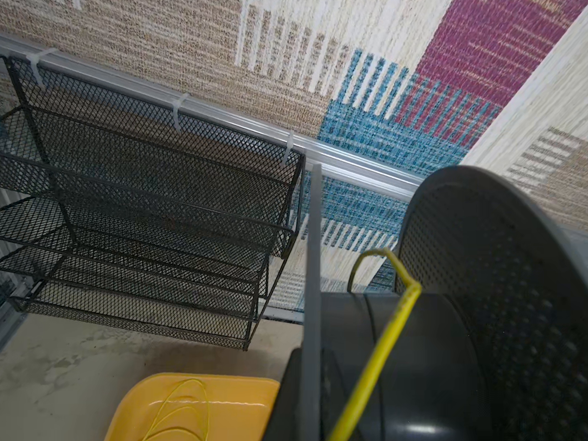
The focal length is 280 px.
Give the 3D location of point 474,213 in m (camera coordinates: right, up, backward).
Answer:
(0.070, 0.003, -0.104)

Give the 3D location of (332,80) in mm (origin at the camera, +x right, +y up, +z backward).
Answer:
(48, 158, -327)

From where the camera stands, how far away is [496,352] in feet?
0.299

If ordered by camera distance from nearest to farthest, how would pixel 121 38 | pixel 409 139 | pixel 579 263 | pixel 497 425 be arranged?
pixel 579 263
pixel 497 425
pixel 121 38
pixel 409 139

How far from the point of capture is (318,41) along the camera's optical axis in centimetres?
29.9

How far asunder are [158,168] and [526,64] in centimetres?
47.8

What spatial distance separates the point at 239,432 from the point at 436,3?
59.9 cm

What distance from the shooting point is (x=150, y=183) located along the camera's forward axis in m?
0.424

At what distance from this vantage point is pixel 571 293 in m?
0.062

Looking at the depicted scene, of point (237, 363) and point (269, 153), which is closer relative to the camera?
point (269, 153)

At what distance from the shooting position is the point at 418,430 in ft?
0.309

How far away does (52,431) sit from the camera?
0.418 meters

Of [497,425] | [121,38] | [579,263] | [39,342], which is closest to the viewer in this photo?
[579,263]

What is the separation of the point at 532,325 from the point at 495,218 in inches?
1.28

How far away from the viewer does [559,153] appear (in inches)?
14.47

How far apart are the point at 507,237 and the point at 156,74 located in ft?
1.249

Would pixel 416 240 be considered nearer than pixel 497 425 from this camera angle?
No

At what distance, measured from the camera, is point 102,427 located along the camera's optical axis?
1.416ft

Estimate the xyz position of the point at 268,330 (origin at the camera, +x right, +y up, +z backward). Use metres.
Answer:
(-0.049, -0.208, -0.590)

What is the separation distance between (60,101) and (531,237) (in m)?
0.436

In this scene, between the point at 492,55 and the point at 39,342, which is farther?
the point at 39,342

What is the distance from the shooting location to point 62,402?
0.440 m

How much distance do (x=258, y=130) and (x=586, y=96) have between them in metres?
0.408
